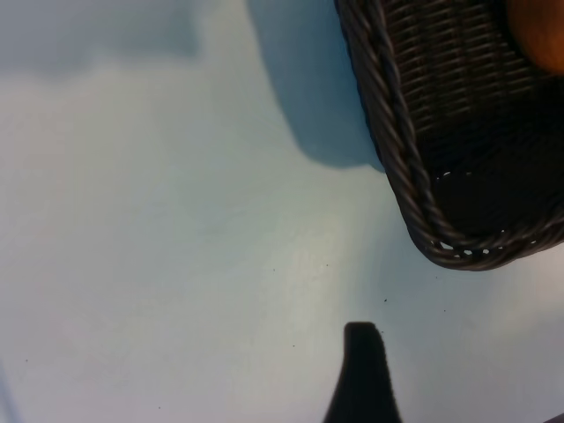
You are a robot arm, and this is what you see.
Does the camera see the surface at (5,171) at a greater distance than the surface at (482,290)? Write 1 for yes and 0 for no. 0
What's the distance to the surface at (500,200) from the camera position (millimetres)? 226 mm
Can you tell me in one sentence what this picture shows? A dark brown woven basket with a rounded orange item inside sits on a pale surface, with a blurry dark gripper finger at the bottom edge.
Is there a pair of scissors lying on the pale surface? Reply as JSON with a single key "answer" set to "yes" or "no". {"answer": "no"}
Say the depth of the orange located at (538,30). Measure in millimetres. 233 mm
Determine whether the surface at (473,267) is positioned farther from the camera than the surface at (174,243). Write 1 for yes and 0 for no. 0
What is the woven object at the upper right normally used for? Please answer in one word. Storage
